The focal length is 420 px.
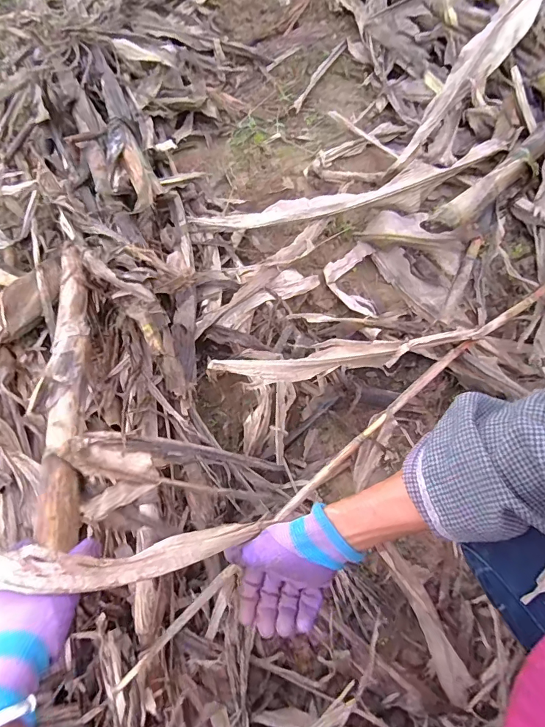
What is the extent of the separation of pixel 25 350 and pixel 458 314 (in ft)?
2.348

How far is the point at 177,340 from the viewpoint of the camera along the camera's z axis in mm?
671

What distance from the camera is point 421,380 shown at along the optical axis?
1.762 feet

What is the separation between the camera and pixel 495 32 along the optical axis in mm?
844

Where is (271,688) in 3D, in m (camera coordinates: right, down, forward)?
(-0.001, 0.392, 0.508)

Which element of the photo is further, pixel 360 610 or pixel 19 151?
pixel 19 151

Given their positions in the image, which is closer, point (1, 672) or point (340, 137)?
point (1, 672)

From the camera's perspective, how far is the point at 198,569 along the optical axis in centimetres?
59.8

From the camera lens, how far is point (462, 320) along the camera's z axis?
72.8 centimetres

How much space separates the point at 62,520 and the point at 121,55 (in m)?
0.965

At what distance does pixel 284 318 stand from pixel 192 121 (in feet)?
1.923

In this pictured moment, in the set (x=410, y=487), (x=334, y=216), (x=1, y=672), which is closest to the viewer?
(x=1, y=672)

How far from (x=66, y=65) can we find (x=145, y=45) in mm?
179

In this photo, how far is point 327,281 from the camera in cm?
76.9

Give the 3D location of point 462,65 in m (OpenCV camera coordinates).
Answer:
(0.383, -0.602, 0.851)

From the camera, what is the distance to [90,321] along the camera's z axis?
2.405 feet

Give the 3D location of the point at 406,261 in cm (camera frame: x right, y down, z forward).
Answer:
(25.5, -19.4, 80.3)

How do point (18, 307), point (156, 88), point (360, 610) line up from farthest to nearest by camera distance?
point (156, 88), point (18, 307), point (360, 610)

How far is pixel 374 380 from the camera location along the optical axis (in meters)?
0.756

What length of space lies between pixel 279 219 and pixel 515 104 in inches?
21.50

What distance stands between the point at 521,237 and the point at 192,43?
35.75 inches

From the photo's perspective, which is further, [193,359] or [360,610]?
[193,359]

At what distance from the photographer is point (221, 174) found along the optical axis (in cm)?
92.3
